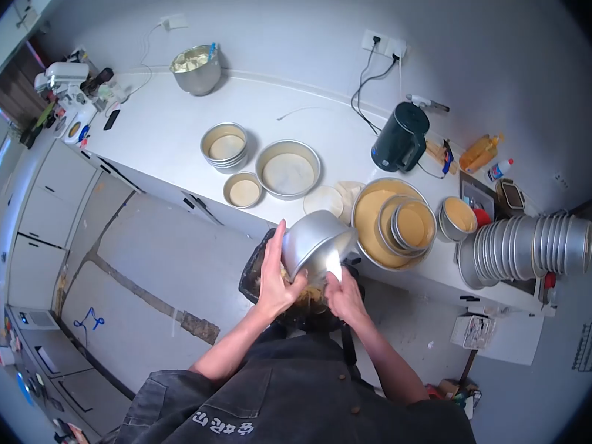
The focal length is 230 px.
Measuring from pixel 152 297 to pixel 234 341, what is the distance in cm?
150.0

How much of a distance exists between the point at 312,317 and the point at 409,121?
84.6cm

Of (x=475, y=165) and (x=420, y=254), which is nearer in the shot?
(x=420, y=254)

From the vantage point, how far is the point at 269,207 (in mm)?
791

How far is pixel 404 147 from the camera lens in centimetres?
70.3

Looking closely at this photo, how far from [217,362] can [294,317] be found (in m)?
0.609

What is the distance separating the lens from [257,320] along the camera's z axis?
37.8cm

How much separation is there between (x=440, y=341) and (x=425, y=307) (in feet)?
1.351

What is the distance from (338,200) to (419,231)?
0.307m

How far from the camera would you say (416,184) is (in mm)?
836

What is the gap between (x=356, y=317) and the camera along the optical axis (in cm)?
41.1

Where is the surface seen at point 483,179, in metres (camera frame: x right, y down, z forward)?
(1.012, -0.218, 0.897)

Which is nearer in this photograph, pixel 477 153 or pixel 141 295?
pixel 477 153

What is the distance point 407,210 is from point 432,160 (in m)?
0.368

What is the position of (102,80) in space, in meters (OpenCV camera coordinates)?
(-1.529, -1.121, 1.034)

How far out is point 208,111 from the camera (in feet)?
3.345

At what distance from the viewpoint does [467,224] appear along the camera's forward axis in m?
0.708

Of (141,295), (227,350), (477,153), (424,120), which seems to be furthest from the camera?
(141,295)

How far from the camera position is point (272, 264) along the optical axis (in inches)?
15.17

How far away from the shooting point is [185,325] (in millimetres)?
1385

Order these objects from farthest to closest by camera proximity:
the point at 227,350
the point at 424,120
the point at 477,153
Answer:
the point at 477,153 > the point at 424,120 > the point at 227,350

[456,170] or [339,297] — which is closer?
[339,297]

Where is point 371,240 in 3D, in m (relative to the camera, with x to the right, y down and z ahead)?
(0.261, 0.065, 0.753)
